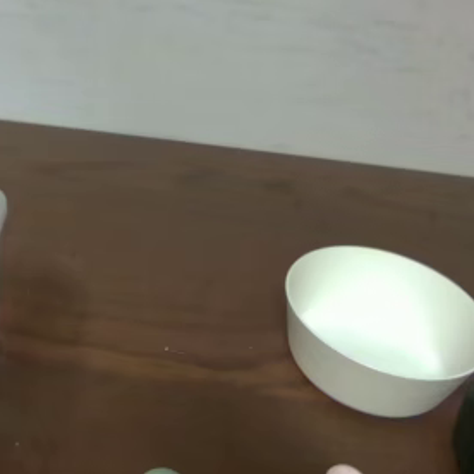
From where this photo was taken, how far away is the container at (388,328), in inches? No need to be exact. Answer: Roughly 15 in
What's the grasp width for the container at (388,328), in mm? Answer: Roughly 113 mm
